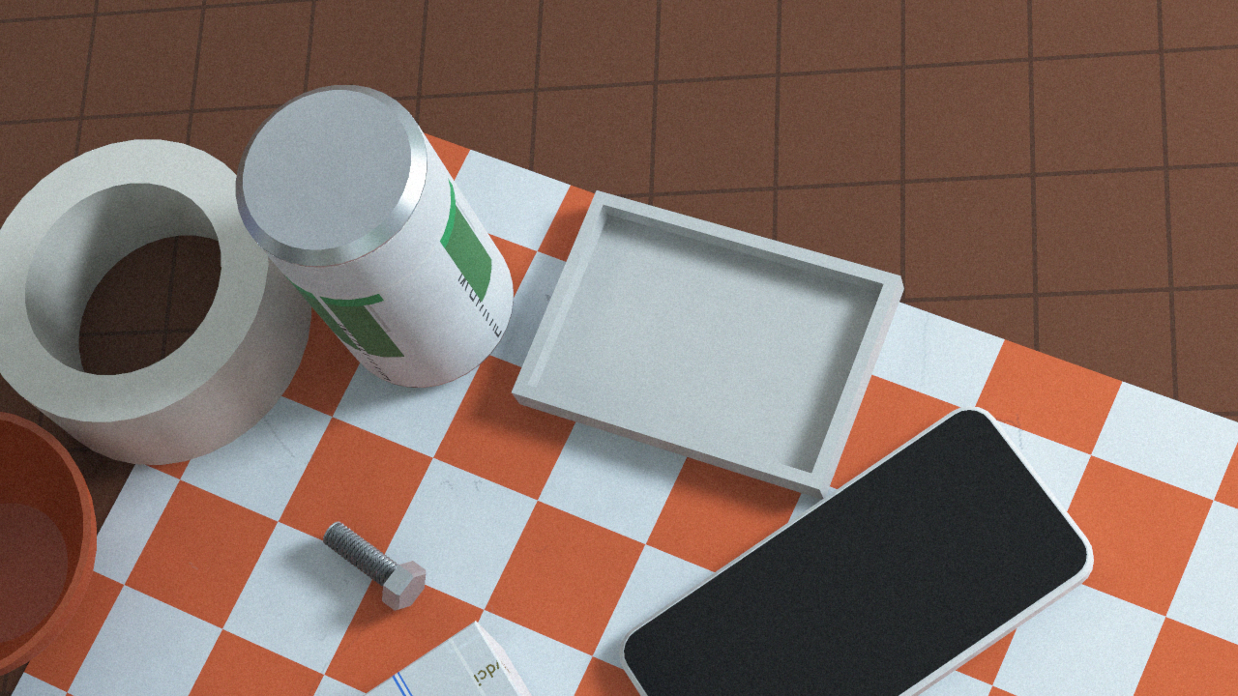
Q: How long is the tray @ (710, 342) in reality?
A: 121 mm
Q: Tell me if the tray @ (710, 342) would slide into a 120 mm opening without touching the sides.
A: Yes
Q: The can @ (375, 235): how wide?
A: 64 mm
